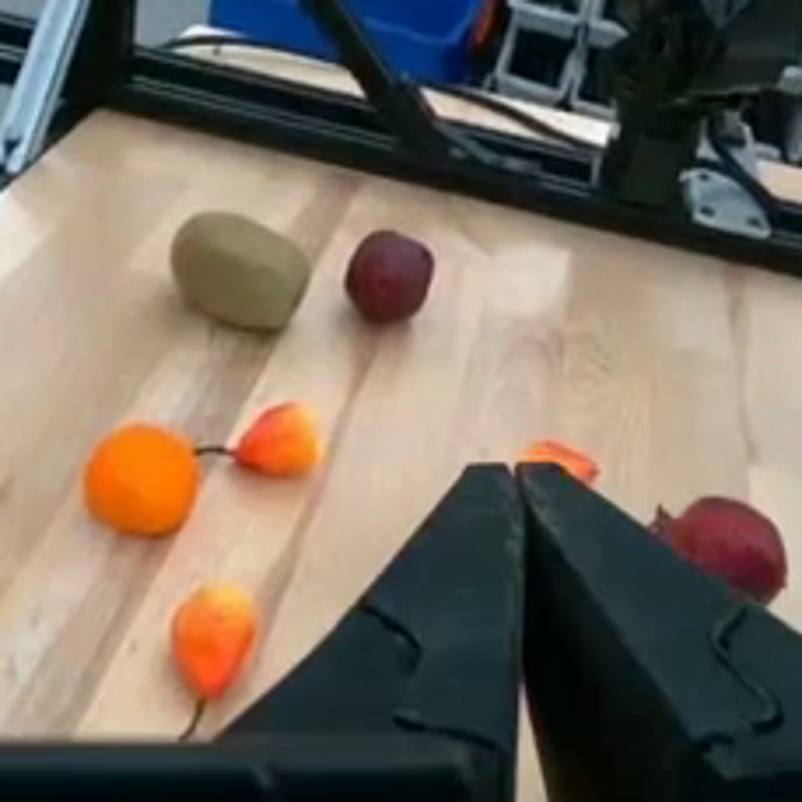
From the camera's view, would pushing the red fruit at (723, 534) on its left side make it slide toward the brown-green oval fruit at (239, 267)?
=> no
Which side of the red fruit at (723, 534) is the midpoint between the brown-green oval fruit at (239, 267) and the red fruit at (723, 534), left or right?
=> left
